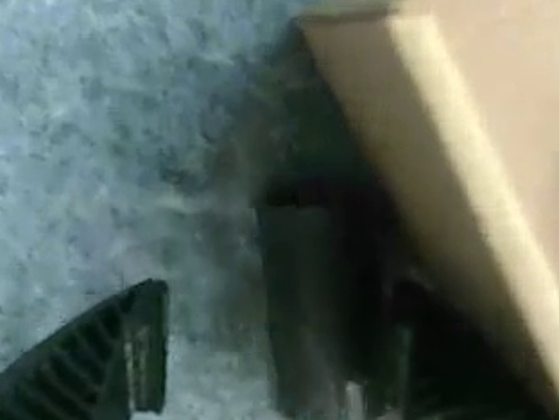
Prompt: Does the dark sleeve near (310, 300) sit beyond the 30 centimetres mark from the camera?
Response: no

Prompt: How far into the scene is the surface at (407, 350), counting from the camera? No need to be exact.
Response: 11 centimetres

Prompt: In this photo, does the surface at (405, 250) lie less than 20 centimetres from the point the shot was taken from?
Response: yes

Prompt: How do the surface at (364, 234) and the surface at (49, 376) compare, which is closer to the camera?
Response: the surface at (49, 376)

